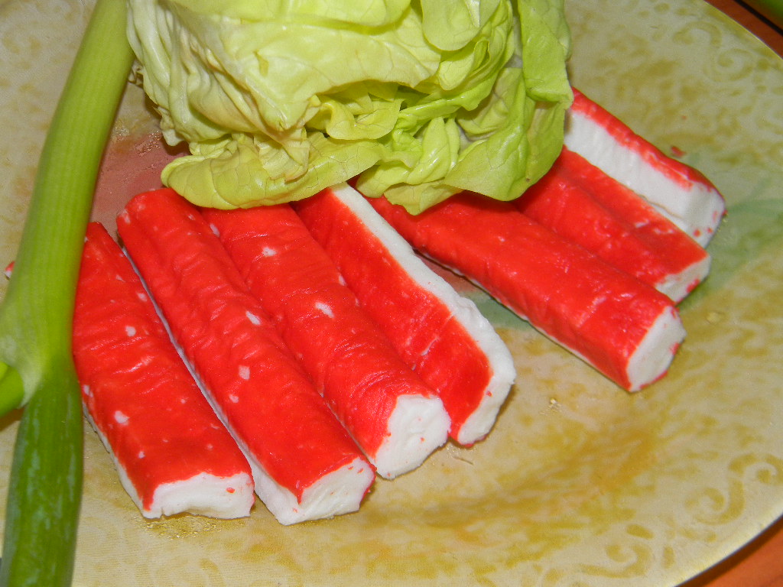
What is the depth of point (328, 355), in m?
0.408
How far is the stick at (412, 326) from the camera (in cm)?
42.2
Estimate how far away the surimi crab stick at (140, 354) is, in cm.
40.0
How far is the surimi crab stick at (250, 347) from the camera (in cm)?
40.5
